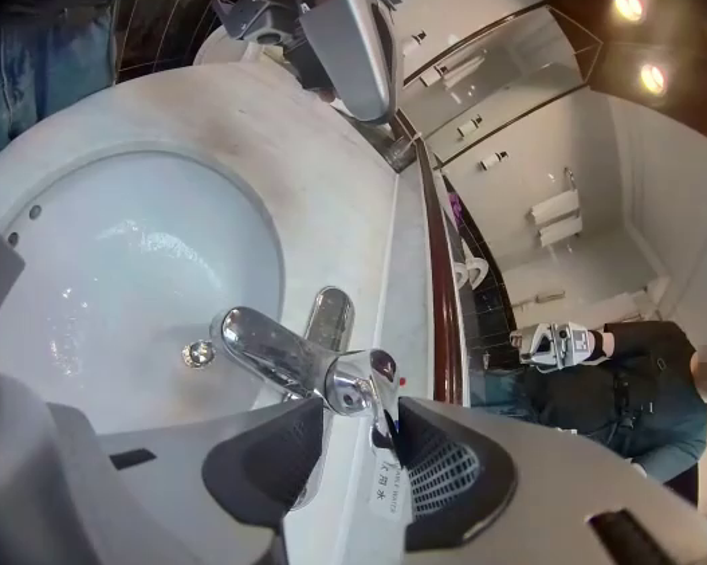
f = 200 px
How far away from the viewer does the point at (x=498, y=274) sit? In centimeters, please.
Depth: 161.9 cm.
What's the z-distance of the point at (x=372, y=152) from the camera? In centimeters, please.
Close to 65.4 cm.
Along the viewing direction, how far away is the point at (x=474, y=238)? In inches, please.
Its depth is about 57.2 in.
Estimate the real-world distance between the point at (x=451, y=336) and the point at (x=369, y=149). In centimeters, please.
Around 68.5 cm.
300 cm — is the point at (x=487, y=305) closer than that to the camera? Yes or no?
yes
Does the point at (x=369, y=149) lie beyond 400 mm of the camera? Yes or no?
yes
